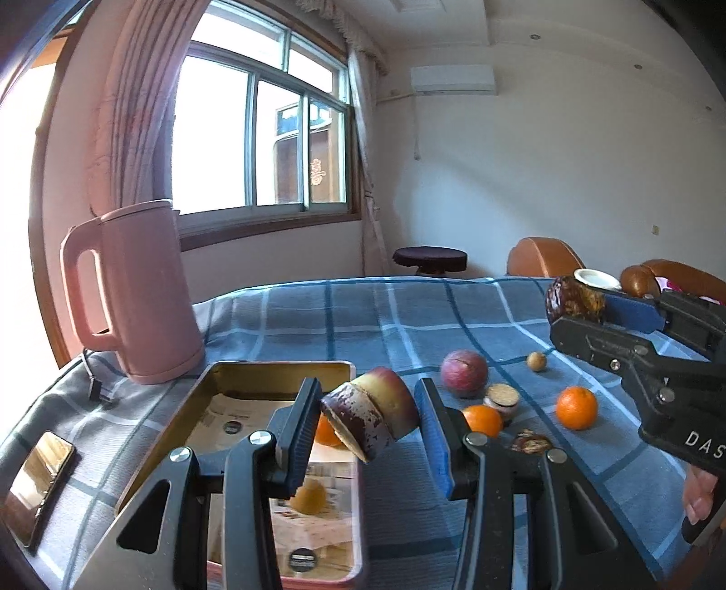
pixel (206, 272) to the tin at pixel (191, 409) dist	1085 millimetres
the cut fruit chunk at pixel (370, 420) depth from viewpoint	95 millimetres
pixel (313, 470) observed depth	189 millimetres
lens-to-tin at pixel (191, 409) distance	203 millimetres
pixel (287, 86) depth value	1346 millimetres
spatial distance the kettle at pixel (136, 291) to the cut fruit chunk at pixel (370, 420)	328 millimetres
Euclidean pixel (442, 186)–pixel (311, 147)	1245 millimetres
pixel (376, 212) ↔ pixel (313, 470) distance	2487 millimetres
